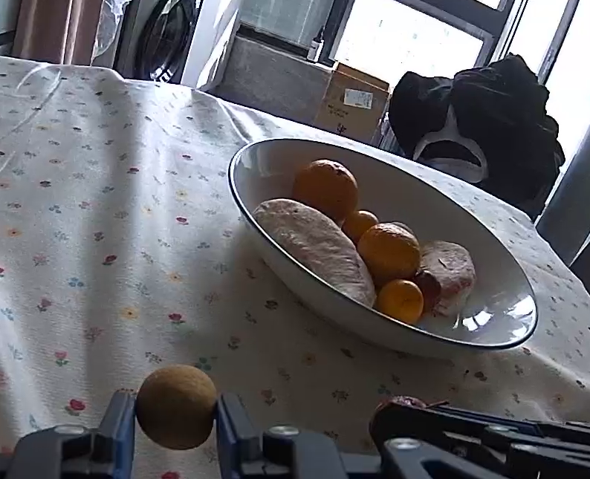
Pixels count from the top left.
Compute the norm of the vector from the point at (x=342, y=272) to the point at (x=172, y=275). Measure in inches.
It comes to 3.5 in.

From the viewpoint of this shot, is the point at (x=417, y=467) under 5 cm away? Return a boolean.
false

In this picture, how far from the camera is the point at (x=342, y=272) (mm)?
It's about 292 mm away.

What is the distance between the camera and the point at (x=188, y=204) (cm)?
About 33.7 cm from the camera.

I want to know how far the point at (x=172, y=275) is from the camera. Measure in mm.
I'd say 269 mm.

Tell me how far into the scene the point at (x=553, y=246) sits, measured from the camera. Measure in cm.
The point at (x=553, y=246) sits about 132.7 cm away.

